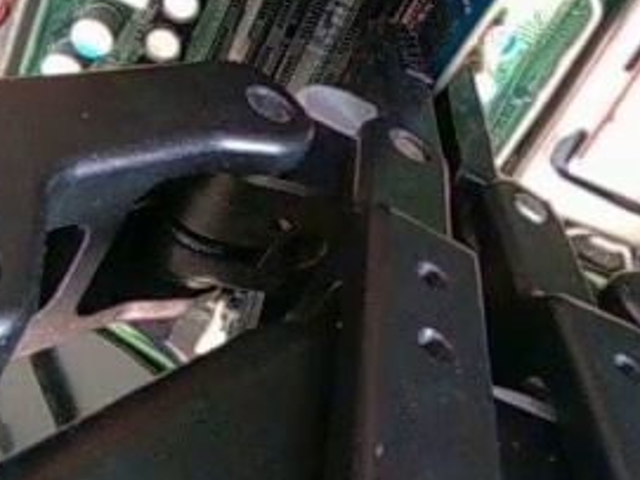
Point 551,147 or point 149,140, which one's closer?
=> Point 149,140.
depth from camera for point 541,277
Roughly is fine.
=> 11 cm.
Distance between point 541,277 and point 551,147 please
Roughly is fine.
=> Looks like 7 cm.
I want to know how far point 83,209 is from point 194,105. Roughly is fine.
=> ~2 cm
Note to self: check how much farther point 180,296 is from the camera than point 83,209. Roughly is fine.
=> 2 cm farther.
